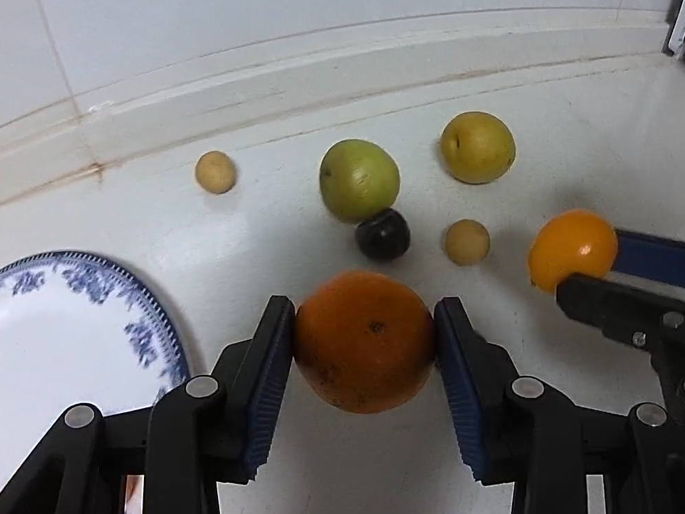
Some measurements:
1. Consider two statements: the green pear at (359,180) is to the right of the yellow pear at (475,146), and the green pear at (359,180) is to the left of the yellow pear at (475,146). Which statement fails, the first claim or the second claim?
the first claim
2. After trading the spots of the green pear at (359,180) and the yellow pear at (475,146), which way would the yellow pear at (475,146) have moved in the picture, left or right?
left
